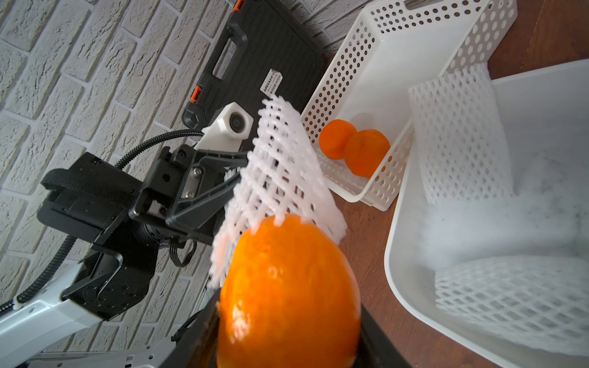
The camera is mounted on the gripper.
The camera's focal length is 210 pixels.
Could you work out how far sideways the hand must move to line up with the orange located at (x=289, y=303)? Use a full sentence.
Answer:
The side offset from the fingertips to the orange located at (x=289, y=303) works out to 1 millimetre right.
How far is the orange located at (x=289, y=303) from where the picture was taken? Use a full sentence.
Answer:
In this image, the depth of the orange located at (x=289, y=303) is roughly 62 millimetres.
